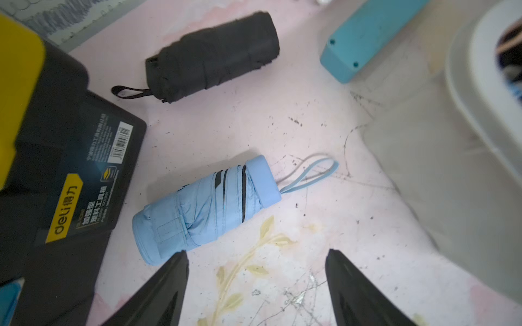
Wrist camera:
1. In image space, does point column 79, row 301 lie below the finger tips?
yes
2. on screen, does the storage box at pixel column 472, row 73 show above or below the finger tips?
above
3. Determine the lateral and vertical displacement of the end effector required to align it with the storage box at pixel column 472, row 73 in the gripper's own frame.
9.4 centimetres to the right; 8.3 centimetres up
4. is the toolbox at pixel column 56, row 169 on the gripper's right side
no
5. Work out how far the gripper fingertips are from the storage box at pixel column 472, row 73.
12.8 centimetres
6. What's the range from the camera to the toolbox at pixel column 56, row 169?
13.6 centimetres
